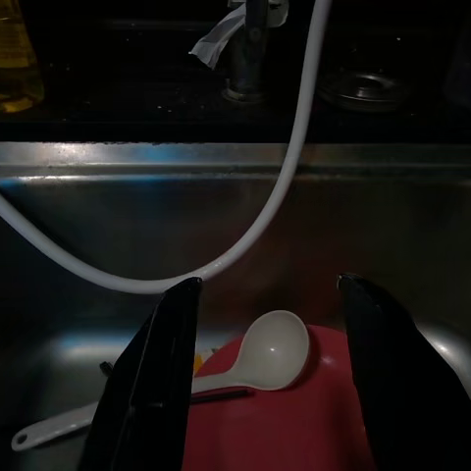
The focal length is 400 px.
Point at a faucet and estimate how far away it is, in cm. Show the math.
Pixel: (248, 43)
Endpoints: (230, 50), (264, 51)
Size in the image = √((264 − 230)² + (51 − 50)²) = 34 px
Actual size ≈ 2.4 cm
Distance = focal length × actual size ÷ size in the image = 400 × 2.4 ÷ 34 = 28.2 cm
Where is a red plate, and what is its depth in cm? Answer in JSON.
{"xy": [302, 427], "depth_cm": 31.8}
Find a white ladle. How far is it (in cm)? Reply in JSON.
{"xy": [272, 357], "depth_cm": 34.1}
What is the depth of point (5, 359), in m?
0.34
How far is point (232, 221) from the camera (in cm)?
31.0
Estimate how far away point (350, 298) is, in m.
0.11
